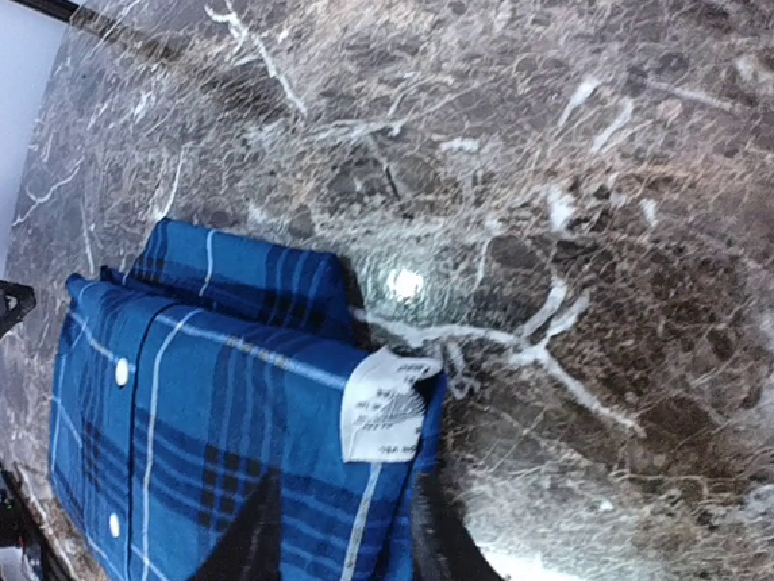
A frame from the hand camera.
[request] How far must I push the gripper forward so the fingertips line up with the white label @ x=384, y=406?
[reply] 1.5 in
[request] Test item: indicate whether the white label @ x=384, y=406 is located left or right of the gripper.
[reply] right
